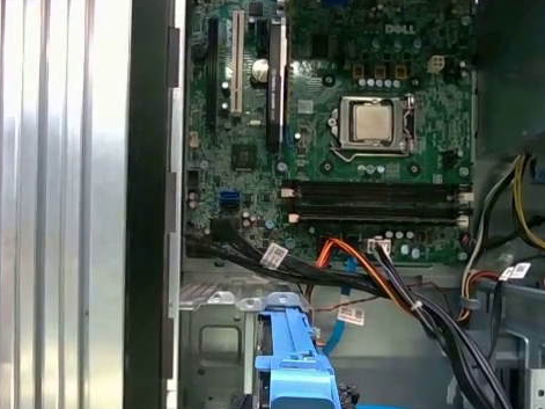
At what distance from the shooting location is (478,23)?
41.3cm

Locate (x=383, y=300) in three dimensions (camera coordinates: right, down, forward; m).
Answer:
(0.100, 0.086, 0.408)

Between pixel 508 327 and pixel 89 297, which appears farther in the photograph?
pixel 89 297

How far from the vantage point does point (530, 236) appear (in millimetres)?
364

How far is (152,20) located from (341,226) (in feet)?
0.726

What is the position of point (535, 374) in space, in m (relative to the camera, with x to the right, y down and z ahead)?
(0.143, 0.092, 0.243)

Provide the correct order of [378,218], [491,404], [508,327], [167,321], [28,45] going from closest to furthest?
[167,321], [491,404], [508,327], [378,218], [28,45]

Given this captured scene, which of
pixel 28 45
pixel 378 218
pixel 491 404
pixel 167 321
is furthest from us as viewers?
pixel 28 45

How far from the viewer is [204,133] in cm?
39.3

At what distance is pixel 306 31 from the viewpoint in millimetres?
405

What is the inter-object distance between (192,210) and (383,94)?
19.0 centimetres

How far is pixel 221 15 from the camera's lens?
40.2 cm

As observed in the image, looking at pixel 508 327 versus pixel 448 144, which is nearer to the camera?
pixel 508 327

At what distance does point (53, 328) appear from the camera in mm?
394

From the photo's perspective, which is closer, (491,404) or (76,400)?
(491,404)

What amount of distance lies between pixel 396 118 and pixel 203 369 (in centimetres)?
27.2

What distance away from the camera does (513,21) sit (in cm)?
35.9

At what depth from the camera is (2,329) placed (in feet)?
1.291

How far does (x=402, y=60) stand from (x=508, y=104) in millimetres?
95

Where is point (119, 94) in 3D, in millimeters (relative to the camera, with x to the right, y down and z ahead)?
(-136, -97, 412)

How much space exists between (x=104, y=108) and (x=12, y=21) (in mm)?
115

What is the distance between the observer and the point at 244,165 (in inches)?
15.42

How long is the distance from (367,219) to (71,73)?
0.952ft
